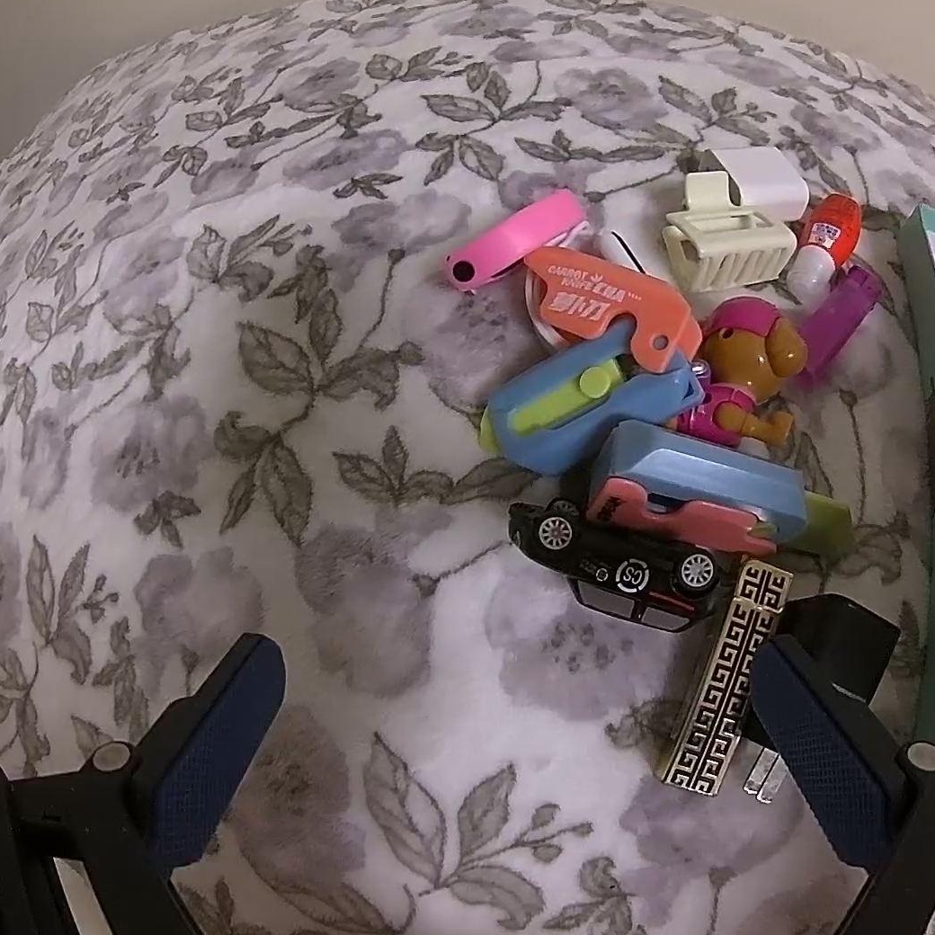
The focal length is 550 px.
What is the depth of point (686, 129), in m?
0.264
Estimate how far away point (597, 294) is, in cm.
17.7
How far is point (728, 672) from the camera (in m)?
0.160
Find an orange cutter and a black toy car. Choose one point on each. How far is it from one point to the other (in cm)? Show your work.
Orange cutter: pixel (588, 291), depth ≈ 17.9 cm
Black toy car: pixel (643, 579), depth ≈ 15.9 cm
Gap across the image ≈ 9.4 cm
Depth gap = 17.9 - 15.9 = 2.0 cm
Straight-line distance = sqrt(gap across the image^2 + depth gap^2) = sqrt(9.4^2 + 2.0^2) = 9.6 cm
